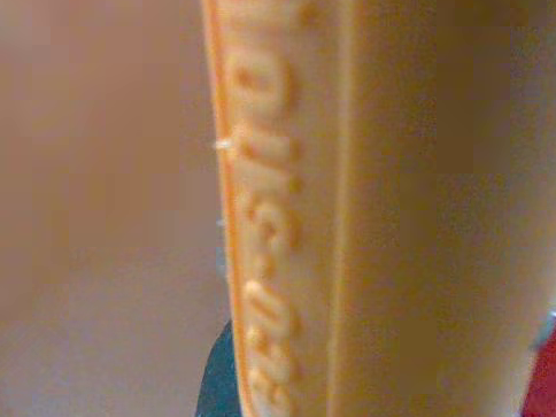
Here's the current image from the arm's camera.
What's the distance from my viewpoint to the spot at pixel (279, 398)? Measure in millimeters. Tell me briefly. Seen from the camera, the spot at pixel (279, 398) lies at a depth of 65 millimeters.
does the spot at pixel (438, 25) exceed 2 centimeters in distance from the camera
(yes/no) Yes
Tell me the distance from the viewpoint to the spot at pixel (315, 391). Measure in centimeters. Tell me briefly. In this image, the depth of the spot at pixel (315, 391) is roughly 6.1 centimeters.
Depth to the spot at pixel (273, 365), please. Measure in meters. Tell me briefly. The distance from the camera to the spot at pixel (273, 365) is 0.064 meters.
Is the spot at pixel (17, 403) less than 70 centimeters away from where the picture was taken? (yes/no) No
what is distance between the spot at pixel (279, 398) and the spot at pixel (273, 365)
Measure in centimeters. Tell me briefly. distance from the spot at pixel (279, 398) to the spot at pixel (273, 365) is roughly 0.5 centimeters
